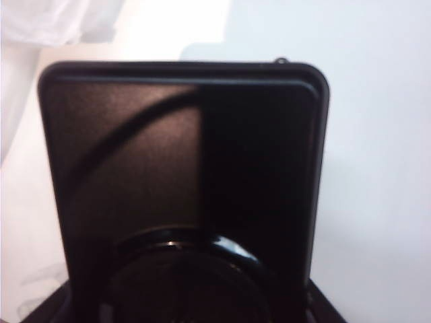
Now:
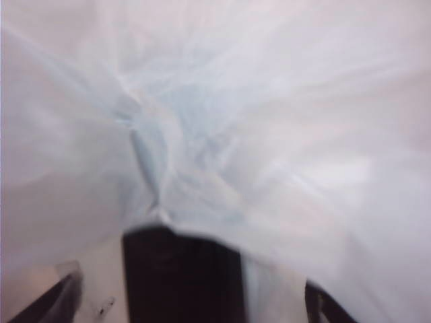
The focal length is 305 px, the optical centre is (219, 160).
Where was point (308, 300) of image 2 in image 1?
on the gripper
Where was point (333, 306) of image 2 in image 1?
on the gripper
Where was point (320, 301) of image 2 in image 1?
on the gripper
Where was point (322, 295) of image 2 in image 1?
on the gripper
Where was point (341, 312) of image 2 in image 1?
on the gripper
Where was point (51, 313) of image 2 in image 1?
on the gripper
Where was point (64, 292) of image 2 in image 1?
on the gripper
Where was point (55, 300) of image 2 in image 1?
on the gripper
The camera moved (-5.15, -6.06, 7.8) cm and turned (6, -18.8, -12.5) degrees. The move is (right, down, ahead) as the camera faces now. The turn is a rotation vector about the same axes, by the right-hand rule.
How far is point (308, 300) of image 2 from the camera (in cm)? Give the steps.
Same point in image 1: it moves with the camera, so can't triangulate
Estimated depth ≈ 9.5 cm
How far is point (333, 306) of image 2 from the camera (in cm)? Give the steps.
Same point in image 1: it moves with the camera, so can't triangulate
Estimated depth ≈ 8.2 cm
